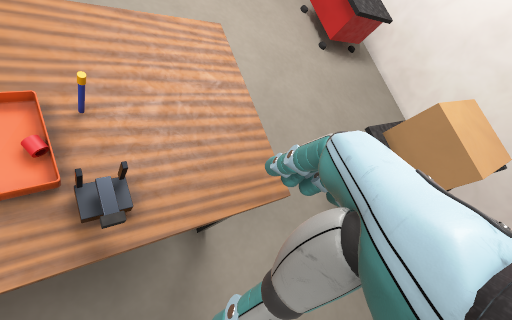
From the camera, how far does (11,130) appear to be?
0.691 m

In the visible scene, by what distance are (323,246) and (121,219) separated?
2.168ft

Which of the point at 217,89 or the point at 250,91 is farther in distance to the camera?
the point at 250,91

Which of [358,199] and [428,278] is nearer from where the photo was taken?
[428,278]

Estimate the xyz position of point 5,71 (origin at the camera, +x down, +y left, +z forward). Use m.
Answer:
(-0.240, 0.678, 0.741)

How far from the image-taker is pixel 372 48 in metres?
3.898

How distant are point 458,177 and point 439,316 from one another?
2.037m

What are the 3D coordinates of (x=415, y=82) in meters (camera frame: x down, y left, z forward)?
(-0.999, -2.056, 3.530)

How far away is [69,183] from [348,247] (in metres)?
0.811

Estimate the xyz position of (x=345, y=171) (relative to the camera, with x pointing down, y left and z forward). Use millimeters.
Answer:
(5, -36, 111)

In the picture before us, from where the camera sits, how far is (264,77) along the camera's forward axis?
256.9 cm

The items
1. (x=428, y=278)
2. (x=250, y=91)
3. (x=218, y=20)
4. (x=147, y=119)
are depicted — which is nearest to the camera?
(x=428, y=278)

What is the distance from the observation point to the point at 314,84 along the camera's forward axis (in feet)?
9.645

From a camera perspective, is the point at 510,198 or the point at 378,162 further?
the point at 510,198

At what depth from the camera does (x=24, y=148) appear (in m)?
0.671

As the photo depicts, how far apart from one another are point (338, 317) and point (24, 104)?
2137 millimetres

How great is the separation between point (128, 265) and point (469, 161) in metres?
2.027

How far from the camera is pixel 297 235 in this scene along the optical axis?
0.105m

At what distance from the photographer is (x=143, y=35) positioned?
3.344 ft

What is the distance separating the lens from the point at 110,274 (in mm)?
1377

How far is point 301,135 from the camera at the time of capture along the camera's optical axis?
2514 mm

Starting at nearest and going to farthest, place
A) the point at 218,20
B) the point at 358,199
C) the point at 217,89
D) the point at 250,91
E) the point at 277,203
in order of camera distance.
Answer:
the point at 358,199 < the point at 217,89 < the point at 277,203 < the point at 250,91 < the point at 218,20

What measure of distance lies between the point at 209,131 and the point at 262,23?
2.332 meters
